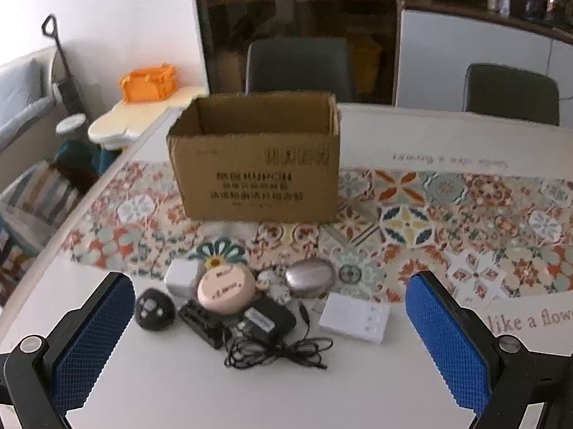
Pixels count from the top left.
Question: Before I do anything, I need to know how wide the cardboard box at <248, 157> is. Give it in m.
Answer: I'd estimate 0.226 metres.

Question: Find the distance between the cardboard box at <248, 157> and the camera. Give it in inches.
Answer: I'd say 16.6 inches.

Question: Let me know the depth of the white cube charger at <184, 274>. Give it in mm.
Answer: That's 389 millimetres.

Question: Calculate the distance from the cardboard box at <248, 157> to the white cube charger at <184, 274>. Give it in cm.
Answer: Looks like 17.1 centimetres.

